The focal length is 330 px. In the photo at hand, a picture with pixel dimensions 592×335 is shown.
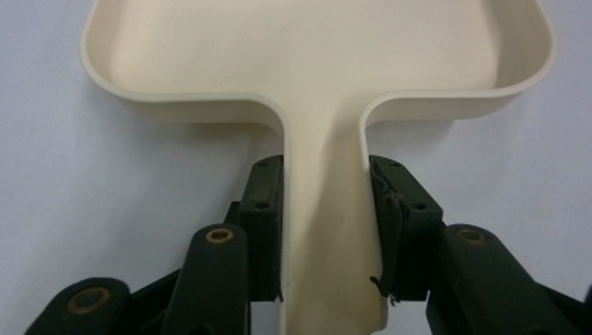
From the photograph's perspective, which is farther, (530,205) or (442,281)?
(530,205)

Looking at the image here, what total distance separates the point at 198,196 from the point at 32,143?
0.079m

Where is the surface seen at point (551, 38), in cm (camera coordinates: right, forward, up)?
(8.3, 10.8, 4.2)

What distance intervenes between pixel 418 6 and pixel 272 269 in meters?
0.144

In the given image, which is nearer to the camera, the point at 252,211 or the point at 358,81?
the point at 252,211

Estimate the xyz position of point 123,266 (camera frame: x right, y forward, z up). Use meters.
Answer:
(-0.073, 0.138, -0.042)

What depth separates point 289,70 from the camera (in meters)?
0.138

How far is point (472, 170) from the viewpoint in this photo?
0.502ft

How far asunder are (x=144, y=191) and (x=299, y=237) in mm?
82

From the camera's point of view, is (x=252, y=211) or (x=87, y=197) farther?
(x=87, y=197)

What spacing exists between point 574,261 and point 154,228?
188 mm

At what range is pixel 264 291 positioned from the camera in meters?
0.078

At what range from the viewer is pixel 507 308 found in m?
0.051

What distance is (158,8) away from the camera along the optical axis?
0.152m

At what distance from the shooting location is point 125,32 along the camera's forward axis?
0.452ft

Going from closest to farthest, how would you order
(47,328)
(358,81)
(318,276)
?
(47,328), (318,276), (358,81)

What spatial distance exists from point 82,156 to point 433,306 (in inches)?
5.91

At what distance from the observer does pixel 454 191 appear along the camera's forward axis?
5.93 inches

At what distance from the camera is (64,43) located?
156 mm

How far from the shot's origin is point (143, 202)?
0.470 feet

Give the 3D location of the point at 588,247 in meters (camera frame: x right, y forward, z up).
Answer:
(0.133, 0.149, -0.037)

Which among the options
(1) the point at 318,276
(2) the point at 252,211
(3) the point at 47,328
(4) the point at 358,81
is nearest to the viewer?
(3) the point at 47,328

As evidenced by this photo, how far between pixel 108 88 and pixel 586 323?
0.126 meters
